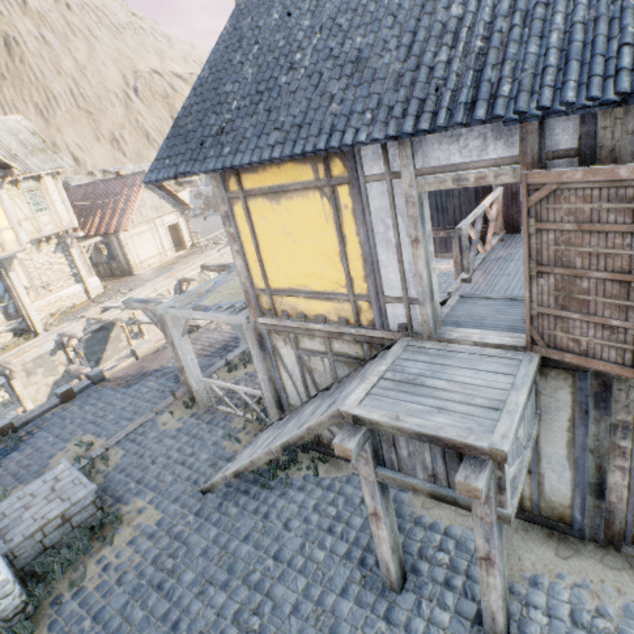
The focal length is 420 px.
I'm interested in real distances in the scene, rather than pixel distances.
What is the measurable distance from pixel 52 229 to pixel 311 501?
70.1ft

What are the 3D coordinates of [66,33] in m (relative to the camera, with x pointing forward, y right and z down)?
(78.22, -47.45, -53.94)

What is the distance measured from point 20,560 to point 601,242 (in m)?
9.90

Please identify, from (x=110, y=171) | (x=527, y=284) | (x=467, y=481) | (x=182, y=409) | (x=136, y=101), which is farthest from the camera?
(x=136, y=101)

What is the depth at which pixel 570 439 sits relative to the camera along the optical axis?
548 cm

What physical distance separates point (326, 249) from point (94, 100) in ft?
275

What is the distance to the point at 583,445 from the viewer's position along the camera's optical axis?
5366 mm

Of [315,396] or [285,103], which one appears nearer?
[285,103]

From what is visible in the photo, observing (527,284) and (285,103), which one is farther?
(285,103)

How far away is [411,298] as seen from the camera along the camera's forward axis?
5.90 meters

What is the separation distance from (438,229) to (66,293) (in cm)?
2085

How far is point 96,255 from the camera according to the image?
2793cm

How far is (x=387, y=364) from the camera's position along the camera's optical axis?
560 cm

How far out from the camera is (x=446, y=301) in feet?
24.7

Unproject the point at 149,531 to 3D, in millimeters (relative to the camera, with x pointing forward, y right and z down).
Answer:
(8009, -3060, 3920)

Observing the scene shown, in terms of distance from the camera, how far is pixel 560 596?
5491mm

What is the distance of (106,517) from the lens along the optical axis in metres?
8.50

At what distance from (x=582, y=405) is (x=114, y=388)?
12804 millimetres

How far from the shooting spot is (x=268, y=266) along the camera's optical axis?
7314 mm

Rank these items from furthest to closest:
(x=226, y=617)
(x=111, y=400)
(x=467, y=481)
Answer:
(x=111, y=400) → (x=226, y=617) → (x=467, y=481)

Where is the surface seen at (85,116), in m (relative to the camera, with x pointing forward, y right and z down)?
(69.14, -38.31, -33.38)

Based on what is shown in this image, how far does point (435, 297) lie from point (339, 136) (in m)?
2.56

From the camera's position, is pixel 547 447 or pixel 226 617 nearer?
pixel 547 447
